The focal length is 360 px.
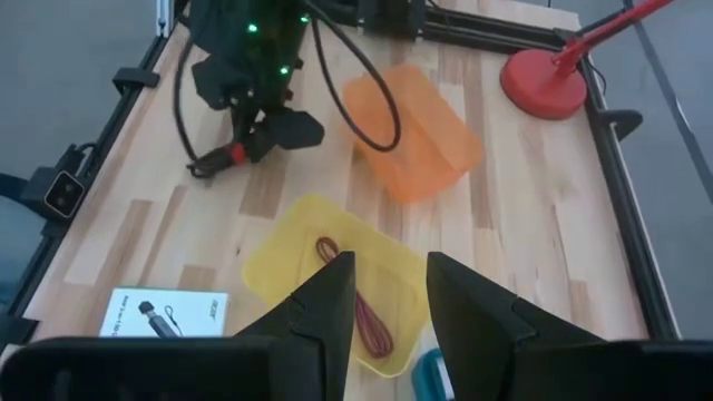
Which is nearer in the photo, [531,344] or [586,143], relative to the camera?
[531,344]

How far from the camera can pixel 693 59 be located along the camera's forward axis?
230.1cm

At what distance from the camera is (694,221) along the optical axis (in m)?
1.68

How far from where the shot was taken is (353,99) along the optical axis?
499mm

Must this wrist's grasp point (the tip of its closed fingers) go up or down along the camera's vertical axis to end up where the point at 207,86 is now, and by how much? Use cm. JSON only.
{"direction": "up", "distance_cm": 13.9}

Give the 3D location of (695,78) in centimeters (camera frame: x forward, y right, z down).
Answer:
(220.7, 206.8, -76.5)

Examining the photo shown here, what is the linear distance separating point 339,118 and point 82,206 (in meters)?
0.35

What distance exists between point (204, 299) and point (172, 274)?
2.16 inches

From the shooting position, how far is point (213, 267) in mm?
423

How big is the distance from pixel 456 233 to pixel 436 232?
0.092 ft

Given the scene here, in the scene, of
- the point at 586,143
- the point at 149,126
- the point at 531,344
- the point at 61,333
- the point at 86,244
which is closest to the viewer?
the point at 531,344

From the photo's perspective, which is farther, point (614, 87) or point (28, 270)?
point (614, 87)

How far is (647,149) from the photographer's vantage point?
73.19 inches

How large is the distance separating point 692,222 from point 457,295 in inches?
86.93

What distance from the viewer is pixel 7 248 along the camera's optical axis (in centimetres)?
40.6

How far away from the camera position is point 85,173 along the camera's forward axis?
1.482ft

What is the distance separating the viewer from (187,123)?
51.2cm

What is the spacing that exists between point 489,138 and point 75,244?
0.58 m

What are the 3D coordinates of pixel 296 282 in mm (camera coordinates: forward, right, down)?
(428, -74, 94)

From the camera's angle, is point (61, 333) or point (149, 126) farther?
point (149, 126)

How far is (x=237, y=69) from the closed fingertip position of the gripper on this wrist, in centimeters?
34.2

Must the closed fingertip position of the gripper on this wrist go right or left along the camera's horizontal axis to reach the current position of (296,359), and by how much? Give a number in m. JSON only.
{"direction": "left", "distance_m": 0.018}

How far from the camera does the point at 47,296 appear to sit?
384mm

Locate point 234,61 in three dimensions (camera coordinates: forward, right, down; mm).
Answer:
(371, -129, -145)

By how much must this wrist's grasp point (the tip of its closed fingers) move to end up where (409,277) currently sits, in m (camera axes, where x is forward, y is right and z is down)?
(0.341, 0.051, 0.075)

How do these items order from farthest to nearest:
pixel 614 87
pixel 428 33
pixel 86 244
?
pixel 614 87 → pixel 428 33 → pixel 86 244

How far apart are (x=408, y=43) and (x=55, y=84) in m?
1.56
